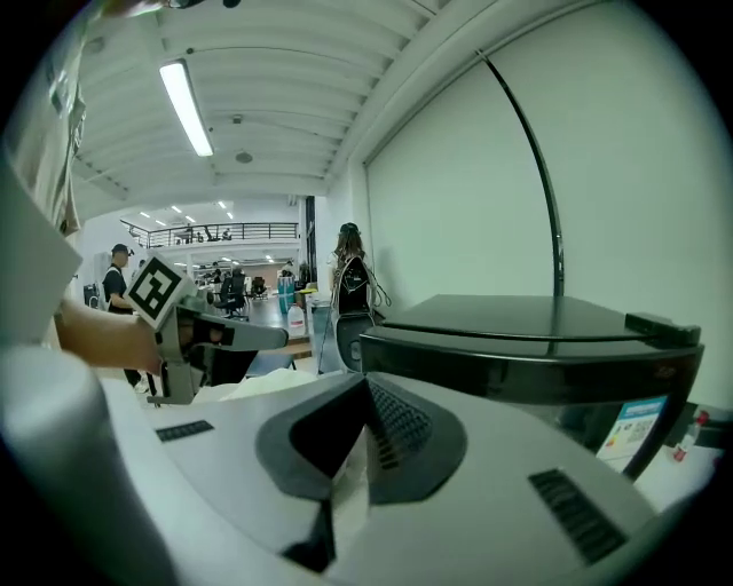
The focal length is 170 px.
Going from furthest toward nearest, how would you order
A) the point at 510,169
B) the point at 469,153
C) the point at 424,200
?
the point at 424,200 → the point at 469,153 → the point at 510,169

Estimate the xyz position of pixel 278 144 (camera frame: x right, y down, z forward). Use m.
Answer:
(-1.122, -1.836, 1.695)

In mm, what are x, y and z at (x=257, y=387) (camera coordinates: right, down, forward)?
(-762, 701, 987)

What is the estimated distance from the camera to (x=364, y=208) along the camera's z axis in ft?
6.449

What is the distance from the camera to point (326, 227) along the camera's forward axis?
2925 millimetres

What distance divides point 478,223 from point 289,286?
13.197ft

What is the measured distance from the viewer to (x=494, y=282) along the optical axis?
829 mm

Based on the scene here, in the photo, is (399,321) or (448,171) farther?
(448,171)

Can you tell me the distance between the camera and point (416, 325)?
0.196 m

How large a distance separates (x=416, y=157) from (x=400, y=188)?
0.314 metres

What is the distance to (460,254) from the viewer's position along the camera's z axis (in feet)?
3.313

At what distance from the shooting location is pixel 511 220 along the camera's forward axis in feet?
2.289

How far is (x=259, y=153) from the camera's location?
1767 millimetres

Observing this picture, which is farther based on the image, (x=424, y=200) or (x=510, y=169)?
(x=424, y=200)

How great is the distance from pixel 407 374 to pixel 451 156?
1.351m

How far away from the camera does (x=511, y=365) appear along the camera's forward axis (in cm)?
10.3

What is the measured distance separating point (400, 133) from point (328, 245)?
6.751 ft
